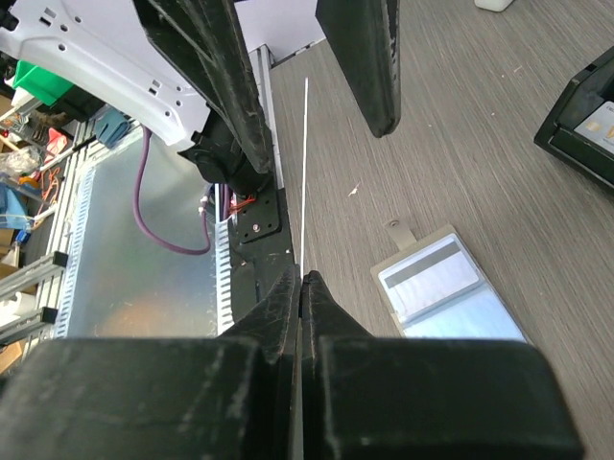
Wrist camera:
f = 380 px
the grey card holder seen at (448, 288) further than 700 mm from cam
Nope

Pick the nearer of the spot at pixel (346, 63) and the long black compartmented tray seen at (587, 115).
The spot at pixel (346, 63)

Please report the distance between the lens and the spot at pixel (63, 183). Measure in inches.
35.9 in

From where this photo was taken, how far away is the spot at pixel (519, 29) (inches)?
18.5 in

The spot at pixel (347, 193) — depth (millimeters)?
497 mm

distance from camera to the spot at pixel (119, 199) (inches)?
29.9 in

